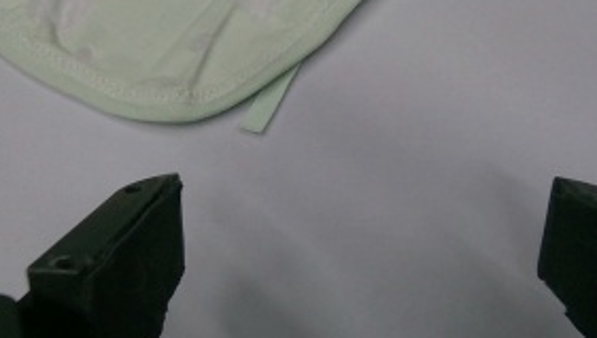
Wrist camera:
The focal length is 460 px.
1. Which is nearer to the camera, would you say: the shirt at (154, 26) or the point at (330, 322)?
The point at (330, 322).
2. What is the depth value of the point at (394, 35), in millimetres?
149 millimetres.
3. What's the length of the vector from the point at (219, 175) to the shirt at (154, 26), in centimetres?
6.1 centimetres.
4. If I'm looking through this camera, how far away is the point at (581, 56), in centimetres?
14.0 centimetres.
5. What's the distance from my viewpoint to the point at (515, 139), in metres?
0.128 metres.
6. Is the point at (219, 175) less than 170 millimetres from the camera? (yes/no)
Yes.
